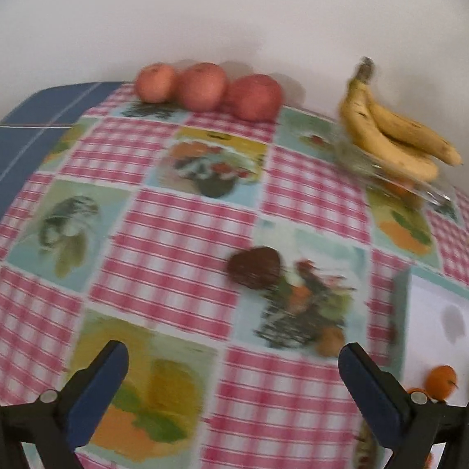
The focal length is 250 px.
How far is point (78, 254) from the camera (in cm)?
20.4
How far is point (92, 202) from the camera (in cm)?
22.9
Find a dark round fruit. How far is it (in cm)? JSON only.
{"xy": [255, 266], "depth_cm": 19.2}
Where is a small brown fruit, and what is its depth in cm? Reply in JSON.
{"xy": [330, 341], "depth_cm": 19.7}
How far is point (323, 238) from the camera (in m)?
0.236
